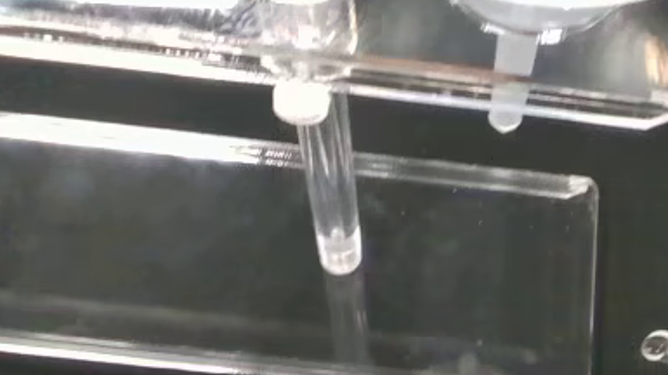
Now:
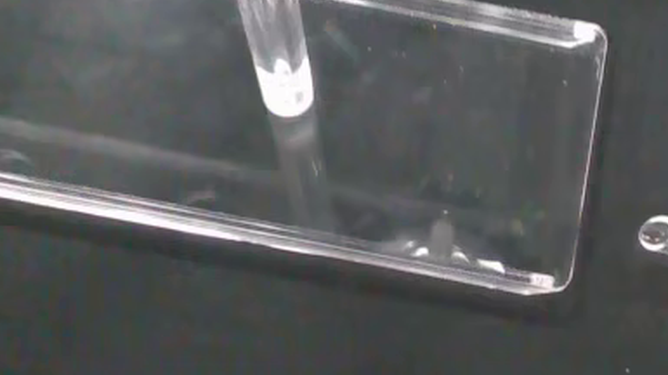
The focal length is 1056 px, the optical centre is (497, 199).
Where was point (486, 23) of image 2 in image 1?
[497, 184]
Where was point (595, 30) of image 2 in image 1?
[587, 182]
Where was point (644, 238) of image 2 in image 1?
[646, 350]
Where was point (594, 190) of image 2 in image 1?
[599, 313]
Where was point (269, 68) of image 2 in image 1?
[327, 236]
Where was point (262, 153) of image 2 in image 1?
[319, 307]
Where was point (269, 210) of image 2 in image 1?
[331, 354]
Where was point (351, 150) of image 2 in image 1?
[394, 297]
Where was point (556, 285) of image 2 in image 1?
out of view
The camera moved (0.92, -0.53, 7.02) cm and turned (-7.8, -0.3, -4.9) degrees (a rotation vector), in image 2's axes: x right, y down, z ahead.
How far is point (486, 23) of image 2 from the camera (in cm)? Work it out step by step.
Match in image 1: (497, 184)
Lens distortion: small
Without the rotation = (497, 184) rotated by (7.8, 0.3, 4.9) degrees = (510, 40)
Disparity in x = 510 - 486 = 24 px
Pixels from centre = 510 - 497 = 13 px
Depth = (focal length * move right - pixels from centre * move ahead) / disparity = (1056 * 0.92 - 13 * 7.02) / 24 = (971.52 - 91.26) / 24 = 880.26 / 24 = 36.7 cm
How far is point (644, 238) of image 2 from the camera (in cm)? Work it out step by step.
Match in image 1: (646, 350)
Lens distortion: small
Without the rotation = (646, 350) rotated by (7.8, 0.3, 4.9) degrees = (643, 218)
Disparity in y = 218 - 238 = -20 px
Pixels from centre = 218 - 199 = 19 px
Depth = (focal length * move down - pixels from centre * move ahead) / disparity = (1056 * (-0.53) - 19 * 7.02) / (-20) = (-559.68 - 133.38) / (-20) = -693.06 / (-20) = 34.7 cm
